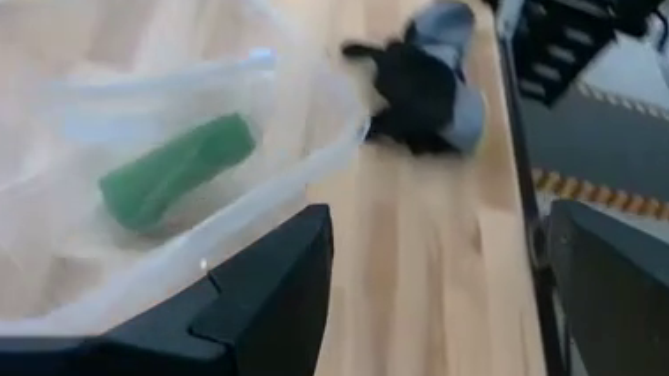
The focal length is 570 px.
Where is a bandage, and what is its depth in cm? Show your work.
Pixel: (180, 166)
Edge pixels: (108, 213), (251, 135)
Apparent span = √((251 − 108)² + (213 − 135)²) = 163 px
Physical span ≈ 12.2 cm
Distance from the camera = focal length × physical span / apparent span = 570 × 12.2 / 163 = 42.7 cm
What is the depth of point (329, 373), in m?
0.44
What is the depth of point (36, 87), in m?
0.48
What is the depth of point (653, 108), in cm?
230.1
